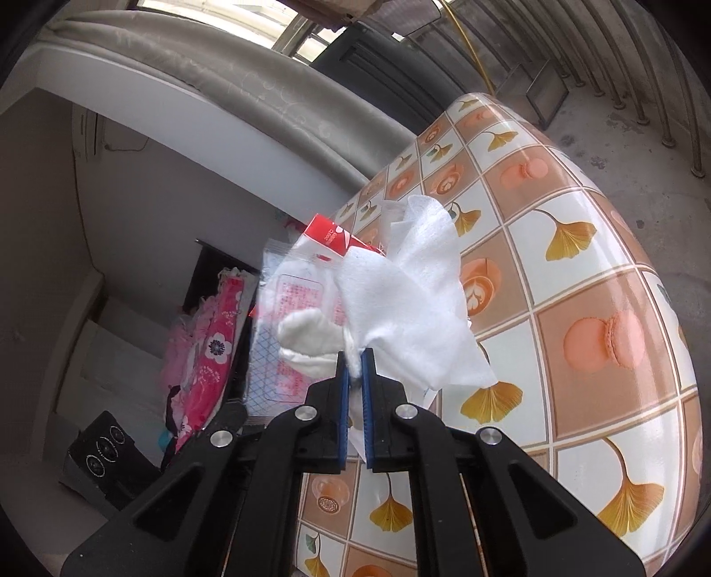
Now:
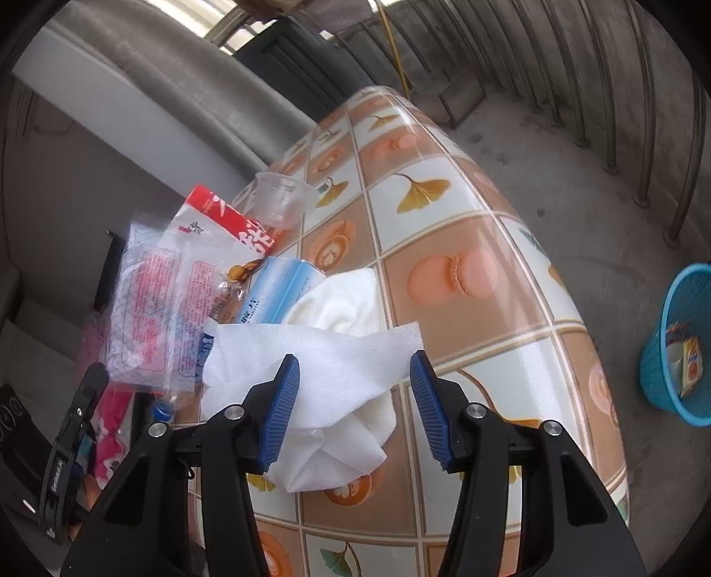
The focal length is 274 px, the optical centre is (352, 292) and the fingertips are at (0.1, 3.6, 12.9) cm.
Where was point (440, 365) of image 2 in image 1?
[591, 432]
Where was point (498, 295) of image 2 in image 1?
[644, 365]
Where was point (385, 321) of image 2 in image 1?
[542, 384]
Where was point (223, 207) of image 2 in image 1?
[348, 238]
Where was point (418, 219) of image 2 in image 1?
[570, 270]
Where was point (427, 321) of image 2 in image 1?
[582, 389]
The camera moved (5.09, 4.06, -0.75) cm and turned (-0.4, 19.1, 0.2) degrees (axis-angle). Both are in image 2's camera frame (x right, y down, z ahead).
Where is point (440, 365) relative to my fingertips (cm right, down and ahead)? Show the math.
Same point in image 1: (591, 432)
Lens distortion: too large to triangulate
Depth by eye ≈ 14.9 cm
Right of the camera ≈ 5.0 cm
Down from the camera ≈ 4.2 cm
From the fingertips = (right, down, depth) - fingertips = (5.0, 4.2, 14.9) - (0.1, 3.6, 12.9) = (4.9, 0.6, 2.0) cm
Between the fingers? no
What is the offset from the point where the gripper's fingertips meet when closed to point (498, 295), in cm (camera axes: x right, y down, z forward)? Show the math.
Same point in image 1: (644, 365)
Lens distortion: too large to triangulate
Depth by eye ≈ 14.7 cm
Right of the camera ≈ 8.7 cm
Down from the camera ≈ 0.2 cm
From the fingertips = (right, down, depth) - fingertips = (8.7, 0.2, 14.7) - (0.1, 3.6, 12.9) = (8.6, -3.4, 1.8) cm
Between the fingers? no
